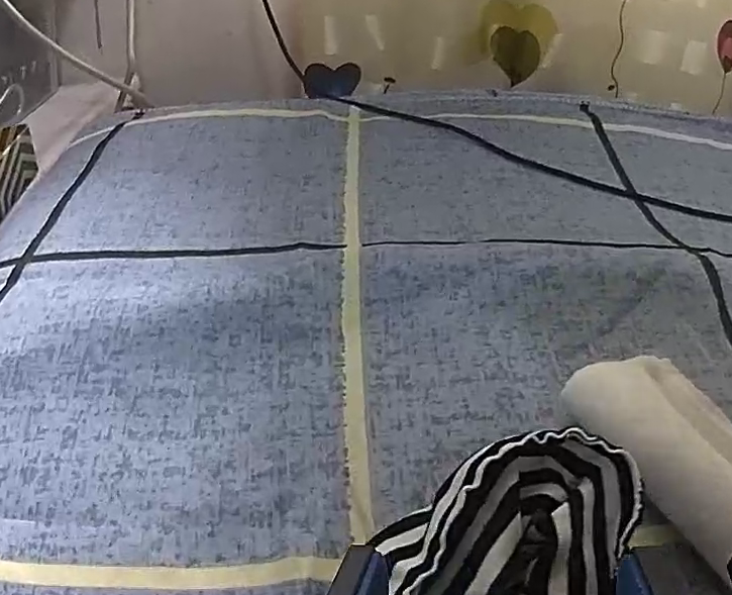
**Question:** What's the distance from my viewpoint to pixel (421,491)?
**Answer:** It's about 7.2 inches away.

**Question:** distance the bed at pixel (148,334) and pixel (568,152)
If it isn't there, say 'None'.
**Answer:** About 11.2 inches apart.

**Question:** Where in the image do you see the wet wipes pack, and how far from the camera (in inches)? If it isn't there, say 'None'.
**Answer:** None

